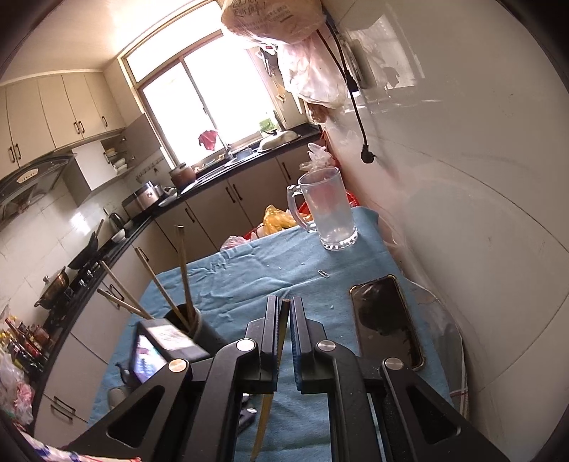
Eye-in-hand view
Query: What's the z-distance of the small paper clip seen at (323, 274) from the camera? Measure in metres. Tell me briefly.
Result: Around 0.40 metres.
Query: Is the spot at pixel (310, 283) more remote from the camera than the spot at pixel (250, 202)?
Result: No
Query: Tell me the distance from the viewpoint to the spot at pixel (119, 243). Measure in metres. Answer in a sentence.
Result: That's 1.31 metres.
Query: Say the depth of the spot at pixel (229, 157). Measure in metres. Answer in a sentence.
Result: It's 1.74 metres away.
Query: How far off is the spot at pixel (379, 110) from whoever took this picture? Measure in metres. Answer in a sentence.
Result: The depth is 0.37 metres.
